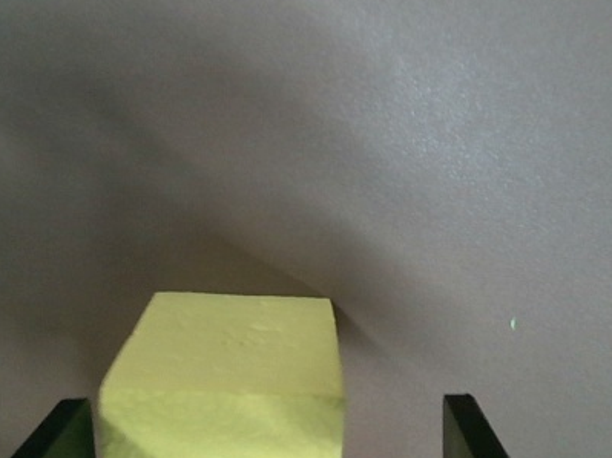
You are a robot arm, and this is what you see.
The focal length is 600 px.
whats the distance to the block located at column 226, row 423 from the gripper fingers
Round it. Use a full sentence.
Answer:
From the fingertips, the distance to the block located at column 226, row 423 comes to 0.03 metres.
